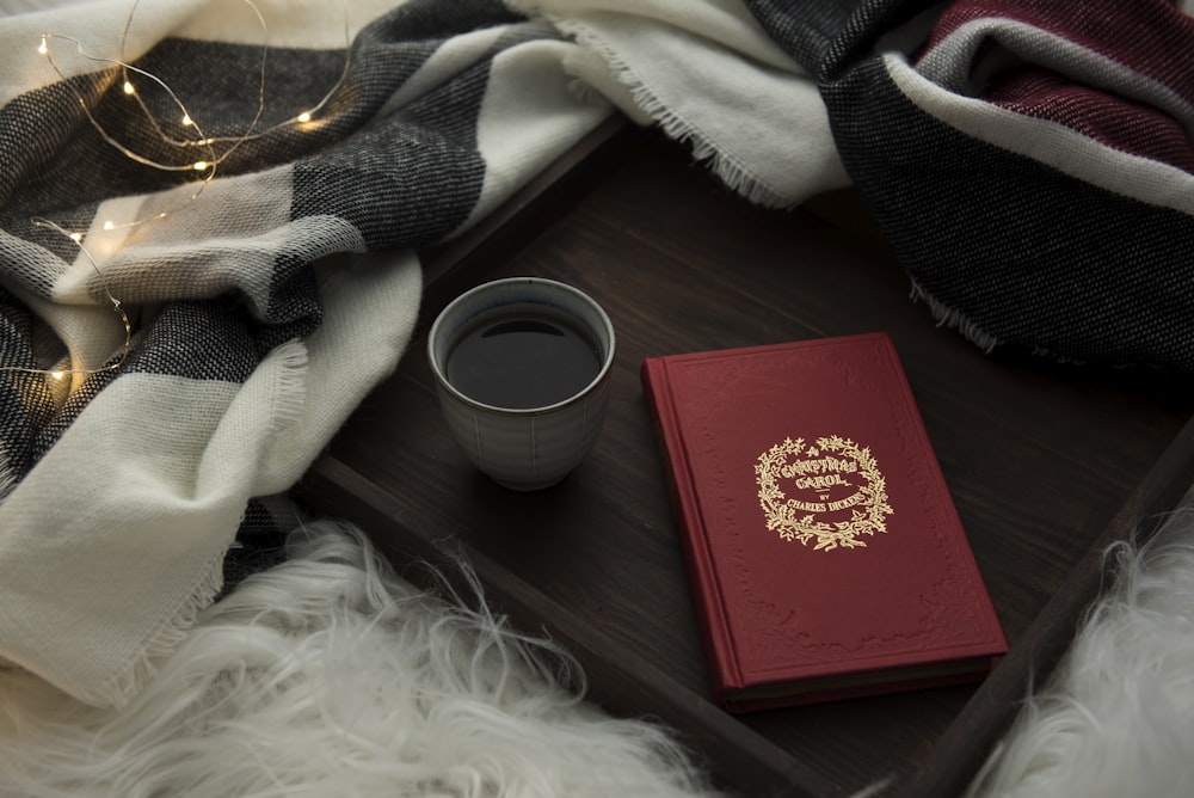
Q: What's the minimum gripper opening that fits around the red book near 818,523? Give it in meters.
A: 0.128 meters
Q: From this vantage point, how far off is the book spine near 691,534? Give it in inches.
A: Maybe 32.7 inches.
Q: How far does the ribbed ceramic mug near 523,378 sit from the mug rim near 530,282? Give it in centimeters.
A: Around 4.6 centimeters, point to point.
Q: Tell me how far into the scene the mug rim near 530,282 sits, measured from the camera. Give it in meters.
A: 0.837 meters or so.
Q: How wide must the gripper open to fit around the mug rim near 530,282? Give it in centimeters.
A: 8.6 centimeters
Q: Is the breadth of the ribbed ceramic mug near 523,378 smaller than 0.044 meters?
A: No
